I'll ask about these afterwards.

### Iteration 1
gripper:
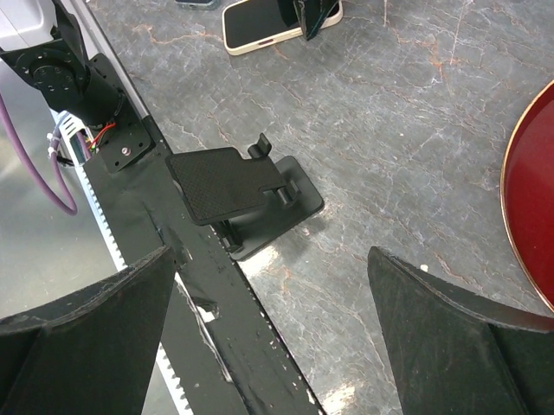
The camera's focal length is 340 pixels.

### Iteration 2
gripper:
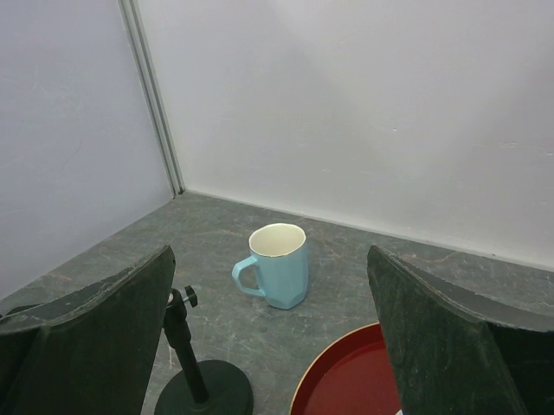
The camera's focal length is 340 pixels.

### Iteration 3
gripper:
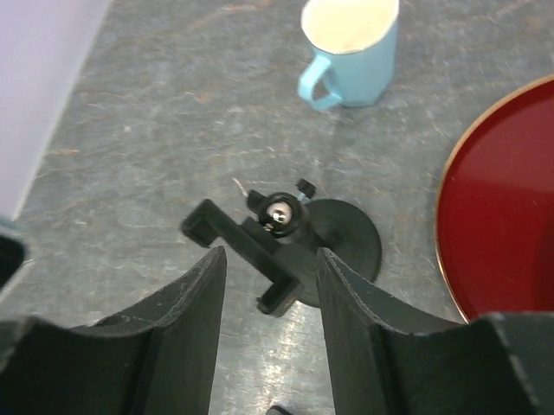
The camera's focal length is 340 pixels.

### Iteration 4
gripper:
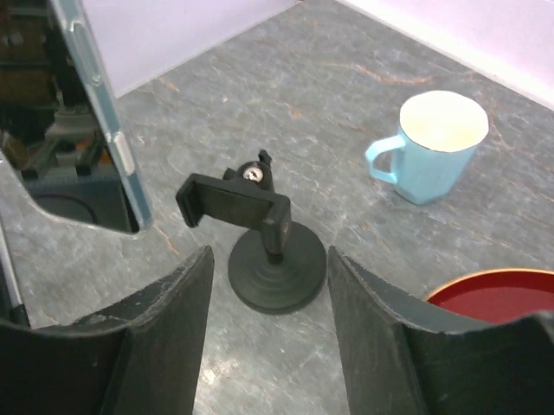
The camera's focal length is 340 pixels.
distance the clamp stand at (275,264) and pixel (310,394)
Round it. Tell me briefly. Close to 13 cm.
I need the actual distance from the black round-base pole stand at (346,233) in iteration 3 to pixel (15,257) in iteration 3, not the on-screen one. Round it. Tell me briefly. The distance is about 27 cm.
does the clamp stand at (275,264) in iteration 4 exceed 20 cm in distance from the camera Yes
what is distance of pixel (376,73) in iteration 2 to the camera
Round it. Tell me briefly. Its depth is about 57 cm.
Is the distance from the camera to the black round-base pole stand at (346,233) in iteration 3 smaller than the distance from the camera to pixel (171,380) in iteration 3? No
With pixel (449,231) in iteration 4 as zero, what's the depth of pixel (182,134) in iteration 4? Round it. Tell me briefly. Around 14 cm, I think.
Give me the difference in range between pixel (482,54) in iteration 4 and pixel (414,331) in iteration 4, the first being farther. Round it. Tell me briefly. Estimated 47 cm.
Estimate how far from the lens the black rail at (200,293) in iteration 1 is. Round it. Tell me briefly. Roughly 36 cm from the viewpoint.
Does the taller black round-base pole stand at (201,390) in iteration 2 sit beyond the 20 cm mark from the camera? Yes
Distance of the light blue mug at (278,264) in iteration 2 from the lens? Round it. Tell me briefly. 45 cm.
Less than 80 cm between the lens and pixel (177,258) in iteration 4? Yes
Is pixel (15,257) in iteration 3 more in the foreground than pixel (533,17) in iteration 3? Yes
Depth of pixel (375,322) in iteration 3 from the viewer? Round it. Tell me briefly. Its depth is about 7 cm.
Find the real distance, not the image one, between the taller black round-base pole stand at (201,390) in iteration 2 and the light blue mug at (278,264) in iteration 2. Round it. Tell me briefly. About 17 cm, straight-line.
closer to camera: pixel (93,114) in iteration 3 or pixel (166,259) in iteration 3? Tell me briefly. The nearer one is pixel (166,259) in iteration 3.
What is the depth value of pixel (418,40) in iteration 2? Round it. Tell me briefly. Around 51 cm.
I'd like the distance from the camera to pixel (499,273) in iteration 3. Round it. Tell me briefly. It's roughly 30 cm from the lens.
